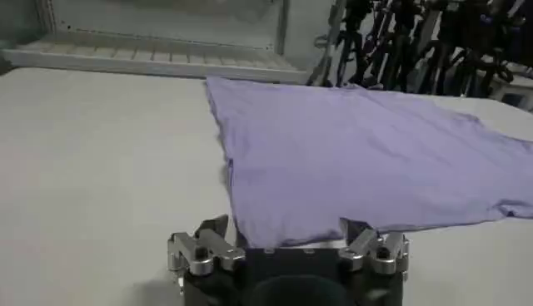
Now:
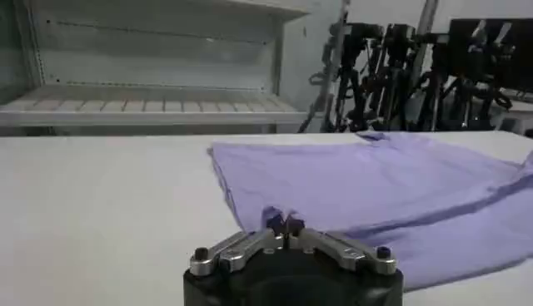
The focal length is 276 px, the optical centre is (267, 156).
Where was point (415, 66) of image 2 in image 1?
[422, 34]
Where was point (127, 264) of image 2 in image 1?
[141, 155]
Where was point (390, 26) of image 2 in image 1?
out of view
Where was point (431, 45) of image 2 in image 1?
[440, 12]
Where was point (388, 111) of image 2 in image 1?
[388, 79]
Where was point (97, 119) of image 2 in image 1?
[108, 65]
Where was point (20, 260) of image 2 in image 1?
[63, 146]
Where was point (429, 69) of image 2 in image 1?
[435, 38]
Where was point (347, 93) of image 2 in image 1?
[349, 56]
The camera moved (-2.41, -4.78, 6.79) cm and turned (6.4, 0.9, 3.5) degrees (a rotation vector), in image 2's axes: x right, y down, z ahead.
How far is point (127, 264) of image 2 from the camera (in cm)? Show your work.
In image 1: (141, 155)
Lens distortion: small
Corrected for the turn = (141, 155) rotated by (-6.4, -0.9, -3.5) degrees = (136, 194)
Disparity in y = 194 − 264 = -70 px
Pixels from centre = 194 − 156 = 38 px
Depth = (focal length × move down − pixels from centre × move ahead) / disparity = (276 × (-4.78) − 38 × 6.79) / (-70) = (-1319.28 − 258.02) / (-70) = -1577.3 / (-70) = 22.5 cm
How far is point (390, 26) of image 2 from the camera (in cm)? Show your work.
In image 1: out of view, so can't triangulate
Depth ≈ 110.7 cm
